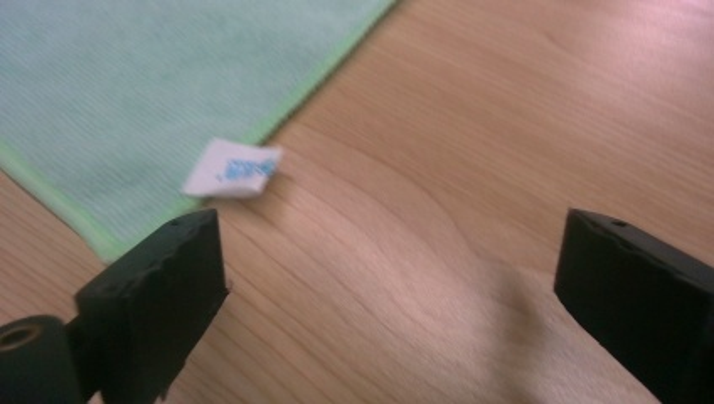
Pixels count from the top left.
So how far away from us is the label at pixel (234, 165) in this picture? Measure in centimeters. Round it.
Looks like 13 centimeters.
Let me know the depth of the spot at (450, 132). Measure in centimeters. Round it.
Approximately 14 centimeters.
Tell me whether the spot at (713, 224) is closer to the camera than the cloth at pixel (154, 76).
Yes.
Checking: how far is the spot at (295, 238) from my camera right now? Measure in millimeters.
Close to 123 millimeters.
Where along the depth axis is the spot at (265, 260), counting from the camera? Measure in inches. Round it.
Roughly 5 inches from the viewpoint.
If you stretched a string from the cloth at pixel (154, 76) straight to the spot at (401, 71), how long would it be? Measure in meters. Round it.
Close to 0.11 meters.
